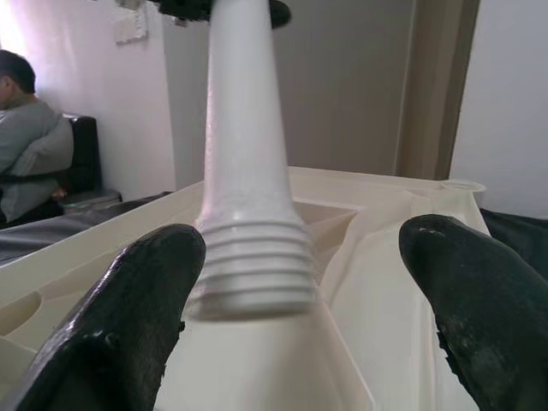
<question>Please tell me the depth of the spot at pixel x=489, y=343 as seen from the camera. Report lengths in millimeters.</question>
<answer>Approx. 65 millimeters</answer>
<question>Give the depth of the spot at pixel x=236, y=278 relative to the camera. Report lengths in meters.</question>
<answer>Approx. 0.101 meters</answer>
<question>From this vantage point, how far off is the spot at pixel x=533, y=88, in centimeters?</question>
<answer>Approx. 45.2 centimeters</answer>
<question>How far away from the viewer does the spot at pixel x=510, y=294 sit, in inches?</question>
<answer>Approx. 2.5 inches</answer>
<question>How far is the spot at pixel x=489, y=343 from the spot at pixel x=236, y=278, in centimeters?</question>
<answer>Approx. 6.2 centimeters</answer>
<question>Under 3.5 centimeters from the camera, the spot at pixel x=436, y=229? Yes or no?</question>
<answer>No</answer>
